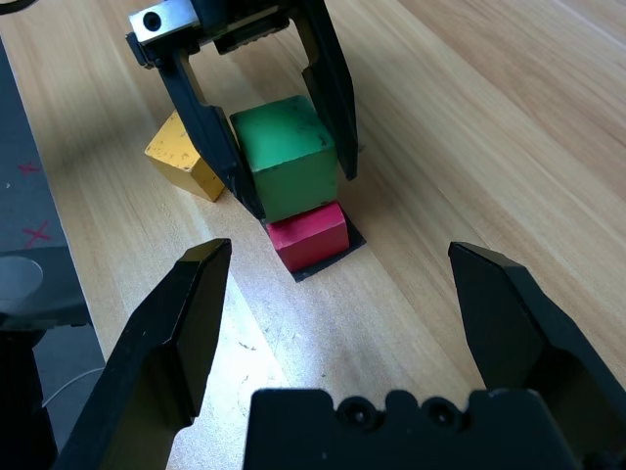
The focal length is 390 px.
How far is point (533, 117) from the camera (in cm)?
25.2
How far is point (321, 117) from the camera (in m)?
0.189
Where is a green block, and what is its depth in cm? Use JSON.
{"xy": [284, 153], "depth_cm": 17.6}
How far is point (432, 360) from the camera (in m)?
0.203
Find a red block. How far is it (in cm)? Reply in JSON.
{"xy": [310, 233], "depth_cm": 20.3}
